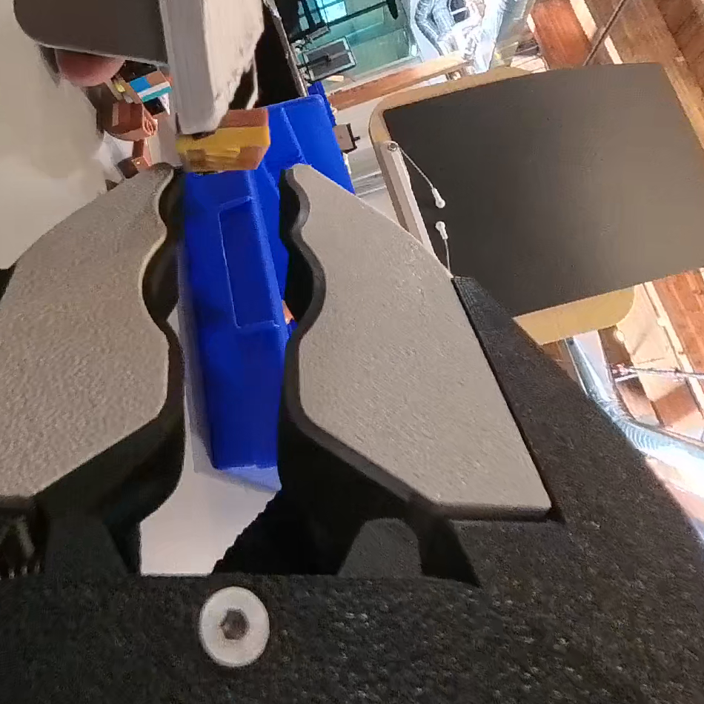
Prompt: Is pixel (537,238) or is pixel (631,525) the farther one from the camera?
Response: Pixel (537,238)

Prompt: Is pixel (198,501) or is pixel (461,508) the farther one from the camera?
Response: Pixel (198,501)

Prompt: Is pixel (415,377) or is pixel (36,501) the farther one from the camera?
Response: Pixel (415,377)

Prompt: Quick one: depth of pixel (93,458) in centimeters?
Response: 6.7 centimeters

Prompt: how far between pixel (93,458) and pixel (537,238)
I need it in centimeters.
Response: 74.6 centimeters

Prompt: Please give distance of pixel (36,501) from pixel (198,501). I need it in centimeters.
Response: 22.0 centimeters

